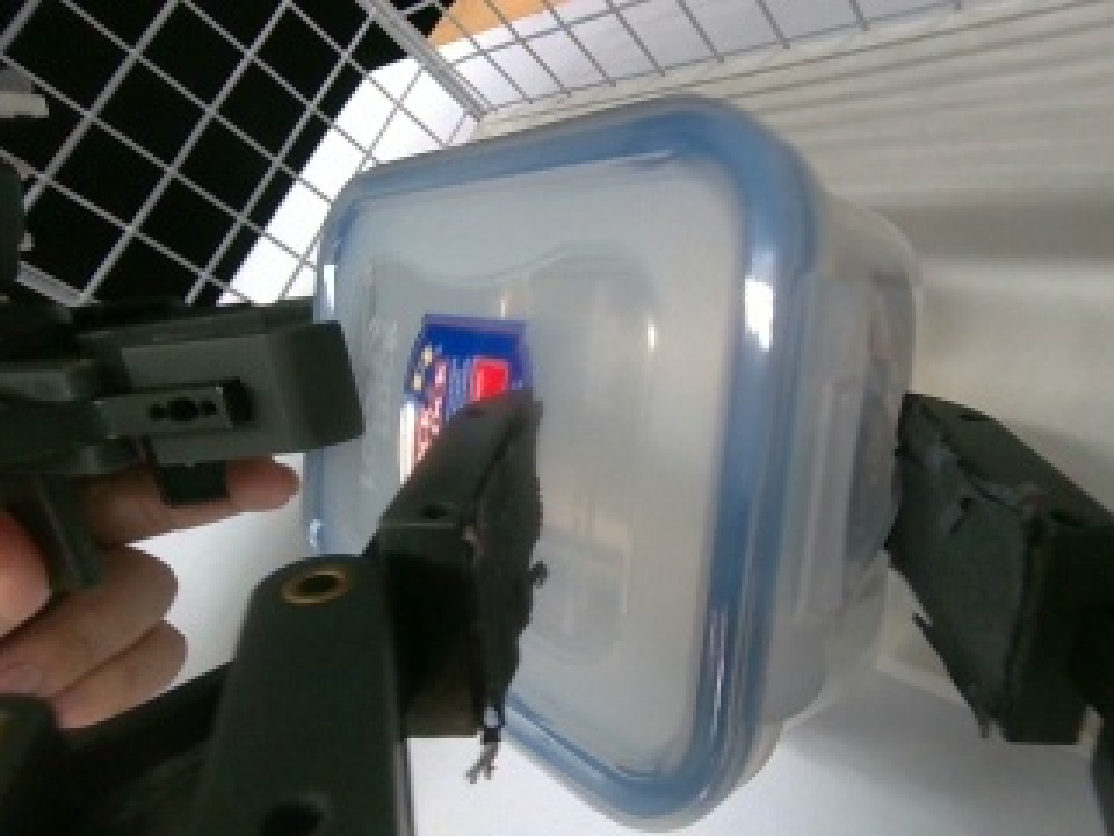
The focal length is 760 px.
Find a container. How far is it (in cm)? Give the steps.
Location: (610, 259)
Edges: (578, 793), (631, 109)
Size in pixels = sqrt((631 - 578)^2 + (793 - 109)^2) = 686 px
Actual size: about 8.5 cm
Distance = focal length * actual size / size in pixels = 760 * 8.5 / 686 = 9.4 cm
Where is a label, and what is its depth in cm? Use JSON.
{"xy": [468, 357], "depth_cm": 12.6}
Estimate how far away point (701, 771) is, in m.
0.09
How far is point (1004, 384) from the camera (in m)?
0.14
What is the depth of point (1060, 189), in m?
0.15
